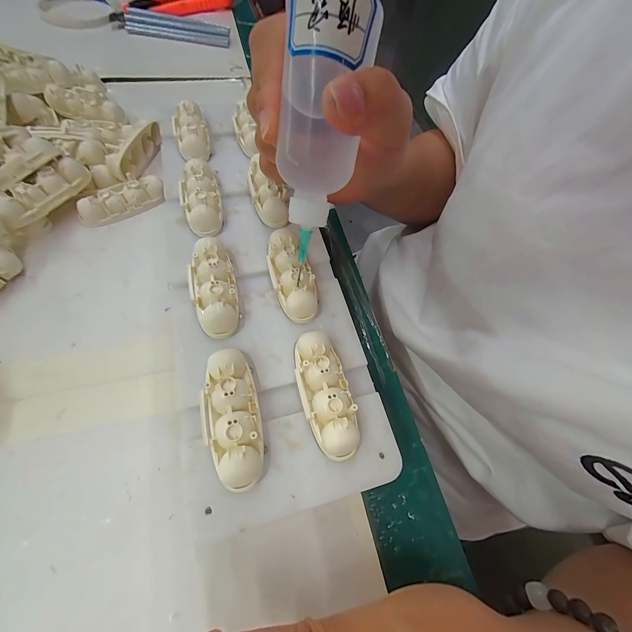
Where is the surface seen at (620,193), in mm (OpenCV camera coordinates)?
(135, -54, 129)

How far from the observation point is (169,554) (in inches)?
5.16

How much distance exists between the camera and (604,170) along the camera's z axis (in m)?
0.133

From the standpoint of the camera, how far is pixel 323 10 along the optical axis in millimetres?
102

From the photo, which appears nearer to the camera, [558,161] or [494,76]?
[558,161]

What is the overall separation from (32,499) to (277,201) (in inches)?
7.99

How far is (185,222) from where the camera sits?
19.4 cm

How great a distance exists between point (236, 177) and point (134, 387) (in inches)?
6.37

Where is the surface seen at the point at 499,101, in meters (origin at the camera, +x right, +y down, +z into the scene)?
(0.119, -0.139, 0.189)

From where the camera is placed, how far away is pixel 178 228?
0.635 ft

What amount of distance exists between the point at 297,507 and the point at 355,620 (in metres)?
0.042

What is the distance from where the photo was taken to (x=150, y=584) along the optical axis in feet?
0.414

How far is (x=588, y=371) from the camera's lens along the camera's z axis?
135 mm

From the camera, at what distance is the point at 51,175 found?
19.3cm

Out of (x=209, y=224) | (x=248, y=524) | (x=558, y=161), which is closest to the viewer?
(x=248, y=524)

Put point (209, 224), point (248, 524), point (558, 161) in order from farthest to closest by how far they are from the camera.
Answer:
point (209, 224)
point (558, 161)
point (248, 524)

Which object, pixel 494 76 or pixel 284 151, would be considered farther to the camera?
pixel 494 76

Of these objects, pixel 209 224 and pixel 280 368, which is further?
pixel 209 224

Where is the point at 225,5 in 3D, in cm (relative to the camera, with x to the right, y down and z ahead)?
(-12.2, -42.0, 39.3)

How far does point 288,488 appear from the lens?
131 mm

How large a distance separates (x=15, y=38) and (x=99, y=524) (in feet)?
1.721

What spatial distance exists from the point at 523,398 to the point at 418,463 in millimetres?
65

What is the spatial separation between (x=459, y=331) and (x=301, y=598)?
0.171 m
